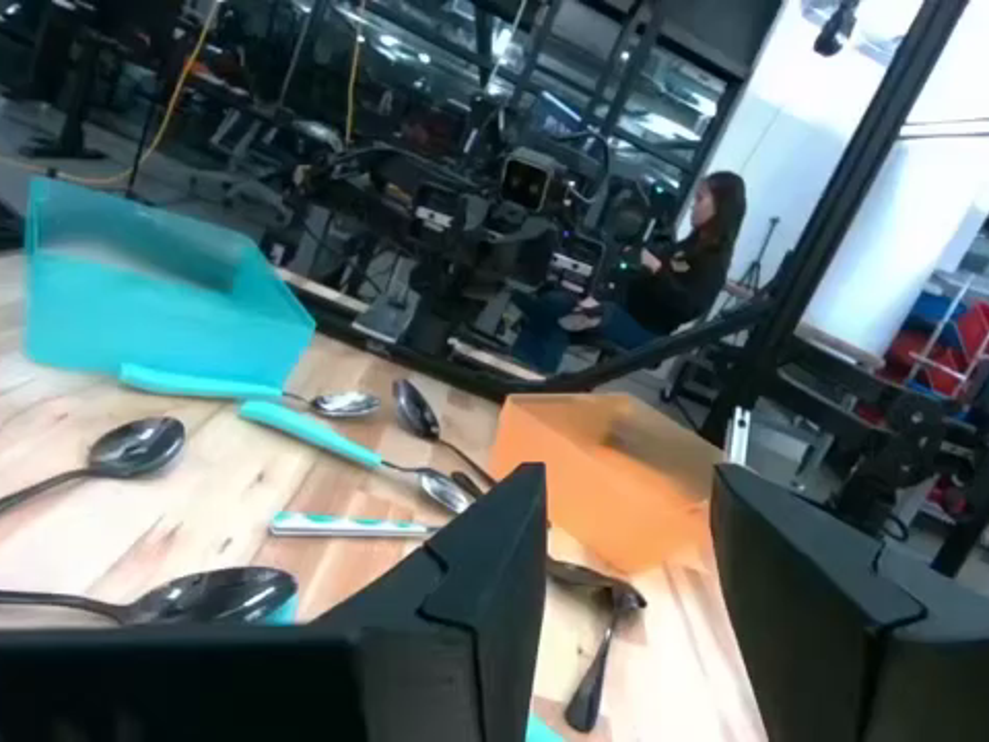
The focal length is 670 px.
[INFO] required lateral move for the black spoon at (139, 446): Left
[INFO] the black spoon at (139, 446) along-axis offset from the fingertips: 0.247 m
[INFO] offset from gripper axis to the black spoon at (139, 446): Left by 0.259 m, down by 0.112 m
